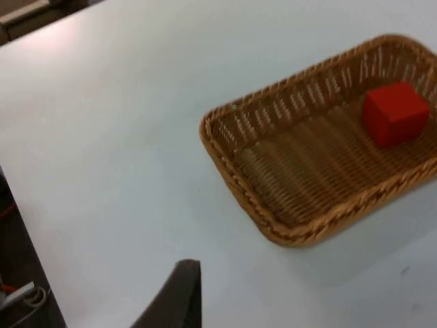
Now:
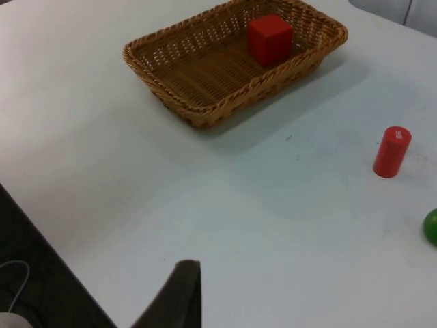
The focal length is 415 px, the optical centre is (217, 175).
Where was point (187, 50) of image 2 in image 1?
[280, 115]
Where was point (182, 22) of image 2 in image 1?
[278, 84]
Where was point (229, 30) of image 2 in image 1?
[338, 87]
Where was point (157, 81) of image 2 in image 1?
[236, 179]
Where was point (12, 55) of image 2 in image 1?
[79, 89]
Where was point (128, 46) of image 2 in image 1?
[207, 118]
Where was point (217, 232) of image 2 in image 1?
out of view
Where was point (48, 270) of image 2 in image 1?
hidden
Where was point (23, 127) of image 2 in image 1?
[79, 201]
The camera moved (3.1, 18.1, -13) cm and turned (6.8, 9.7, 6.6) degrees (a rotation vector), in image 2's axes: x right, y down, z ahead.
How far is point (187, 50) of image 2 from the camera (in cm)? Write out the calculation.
In image 1: (280, 115)
Lens distortion: small
Without the rotation = (280, 115) rotated by (-6.8, -9.7, -6.6) degrees = (205, 162)
Shift in y = 162 − 50 = 112 px
Pixels from centre = 162 − 175 = -13 px
Depth = (focal length × move down − pixels from centre × move ahead) / shift = (415 × 18.1 − (-13) × (-13)) / 112 = (7511.5 − 169) / 112 = 7342.5 / 112 = 65.6 cm
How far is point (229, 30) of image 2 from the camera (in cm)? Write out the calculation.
In image 1: (338, 87)
Lens distortion: small
Without the rotation = (338, 87) rotated by (-6.8, -9.7, -6.6) degrees = (256, 131)
Shift in y = 131 − 30 = 101 px
Pixels from centre = 131 − 175 = -44 px
Depth = (focal length × move down − pixels from centre × move ahead) / shift = (415 × 18.1 − (-44) × (-13)) / 101 = (7511.5 − 572) / 101 = 6939.5 / 101 = 68.7 cm
